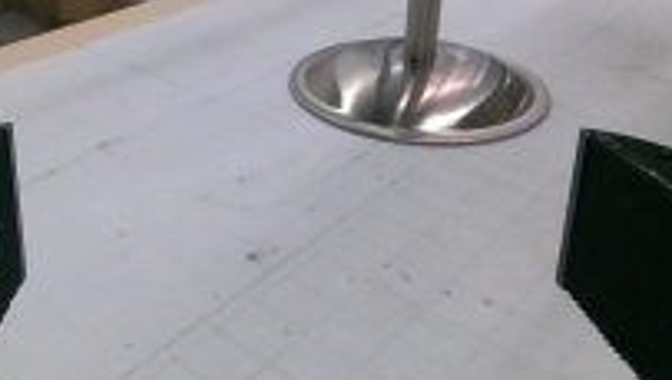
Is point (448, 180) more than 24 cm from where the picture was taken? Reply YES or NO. YES
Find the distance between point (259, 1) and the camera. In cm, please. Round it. Roughly 58 cm
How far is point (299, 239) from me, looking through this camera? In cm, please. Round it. Roughly 30 cm
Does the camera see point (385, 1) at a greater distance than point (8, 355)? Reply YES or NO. YES
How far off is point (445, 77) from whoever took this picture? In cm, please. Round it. Roughly 43 cm
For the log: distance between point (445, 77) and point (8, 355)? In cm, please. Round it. Roughly 29 cm
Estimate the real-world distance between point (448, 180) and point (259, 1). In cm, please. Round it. Roughly 29 cm
